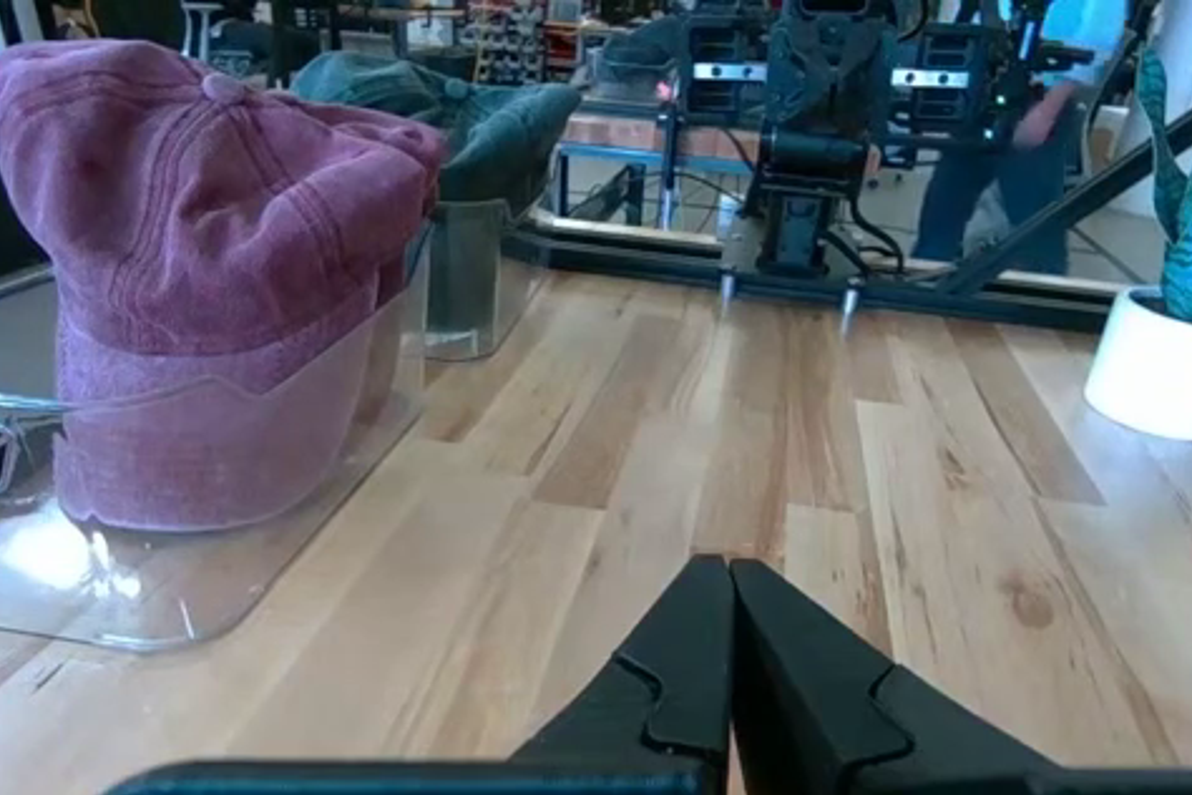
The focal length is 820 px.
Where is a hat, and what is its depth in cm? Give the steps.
Position in the image: (222, 202)
Edges: (95, 518), (227, 77)
Span in pixels = √((227 − 95)² + (518 − 77)²) = 460 px
True span ≈ 22.3 cm
Distance = focal length × true span / span in pixels = 820 × 22.3 / 460 = 39.8 cm
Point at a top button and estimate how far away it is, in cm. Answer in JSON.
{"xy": [222, 89], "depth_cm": 39.2}
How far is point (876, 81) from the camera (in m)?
0.526
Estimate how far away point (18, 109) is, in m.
0.359
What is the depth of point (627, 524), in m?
0.407
